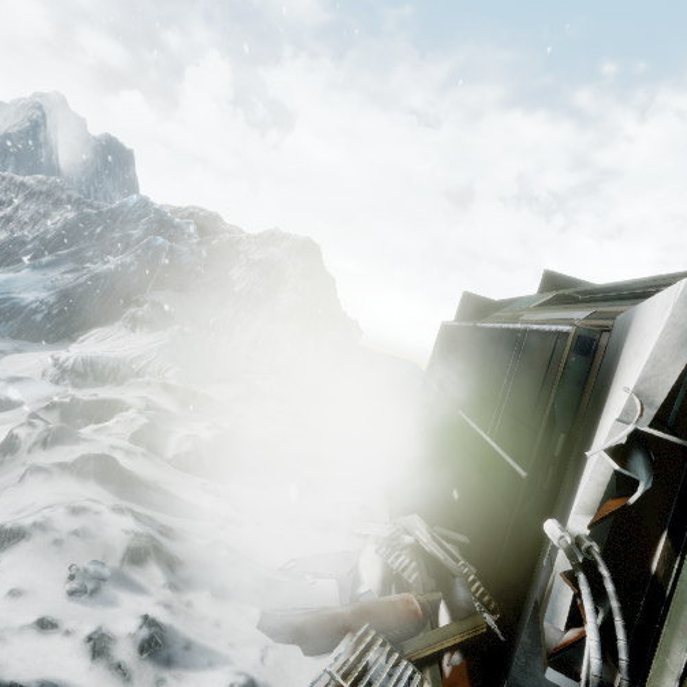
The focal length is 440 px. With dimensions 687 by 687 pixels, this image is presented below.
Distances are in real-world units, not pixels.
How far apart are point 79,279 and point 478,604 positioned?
539 inches

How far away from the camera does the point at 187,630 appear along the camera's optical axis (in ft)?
9.71

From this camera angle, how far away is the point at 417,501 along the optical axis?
6.06m

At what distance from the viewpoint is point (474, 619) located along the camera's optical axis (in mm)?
3341

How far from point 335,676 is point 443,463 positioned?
14.9ft

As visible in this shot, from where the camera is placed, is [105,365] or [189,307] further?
[189,307]

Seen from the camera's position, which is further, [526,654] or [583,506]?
[526,654]

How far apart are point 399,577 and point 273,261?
1277 cm

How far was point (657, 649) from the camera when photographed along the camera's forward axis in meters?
2.32

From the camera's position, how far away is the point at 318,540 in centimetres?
487

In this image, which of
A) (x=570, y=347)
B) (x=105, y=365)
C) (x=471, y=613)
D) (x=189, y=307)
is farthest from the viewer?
(x=189, y=307)

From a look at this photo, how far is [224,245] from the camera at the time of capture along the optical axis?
1839cm

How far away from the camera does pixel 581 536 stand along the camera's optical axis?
246cm

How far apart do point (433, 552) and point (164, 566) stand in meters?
2.51

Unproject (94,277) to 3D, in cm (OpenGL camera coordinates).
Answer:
(-741, 198, -1306)

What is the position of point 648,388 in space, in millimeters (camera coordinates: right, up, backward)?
(1403, -205, -2005)

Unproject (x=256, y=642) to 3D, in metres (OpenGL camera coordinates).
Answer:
(-0.59, -2.03, -3.12)

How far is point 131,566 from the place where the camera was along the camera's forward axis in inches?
126

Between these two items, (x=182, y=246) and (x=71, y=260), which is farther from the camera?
(x=182, y=246)

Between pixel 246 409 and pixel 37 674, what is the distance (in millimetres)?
6635

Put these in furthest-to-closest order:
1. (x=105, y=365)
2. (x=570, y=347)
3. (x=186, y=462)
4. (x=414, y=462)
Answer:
1. (x=105, y=365)
2. (x=414, y=462)
3. (x=186, y=462)
4. (x=570, y=347)

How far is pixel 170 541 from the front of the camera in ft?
12.0

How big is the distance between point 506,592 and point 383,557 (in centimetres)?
116
